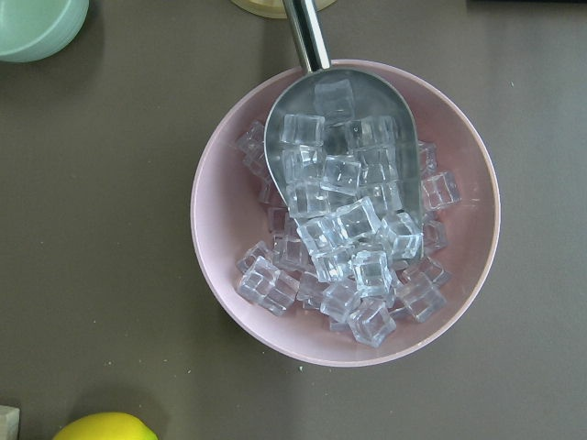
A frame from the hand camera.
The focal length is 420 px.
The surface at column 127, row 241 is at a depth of 386 mm.
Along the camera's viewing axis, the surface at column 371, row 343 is 286 mm out.
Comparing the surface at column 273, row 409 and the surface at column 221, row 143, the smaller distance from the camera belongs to the surface at column 221, row 143.
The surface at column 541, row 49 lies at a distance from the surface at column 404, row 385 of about 312 mm.
